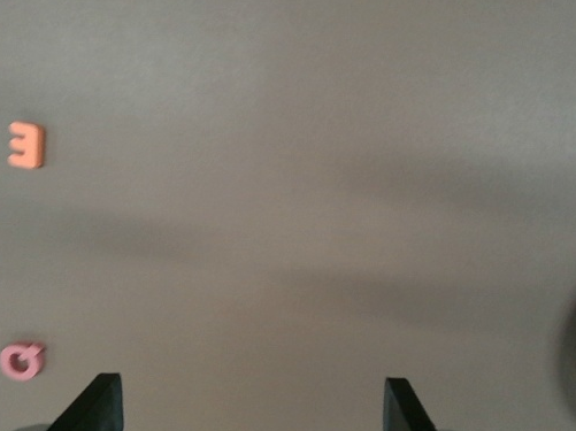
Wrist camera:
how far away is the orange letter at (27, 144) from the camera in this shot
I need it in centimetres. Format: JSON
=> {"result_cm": 32}
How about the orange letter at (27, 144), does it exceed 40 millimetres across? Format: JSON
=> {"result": false}
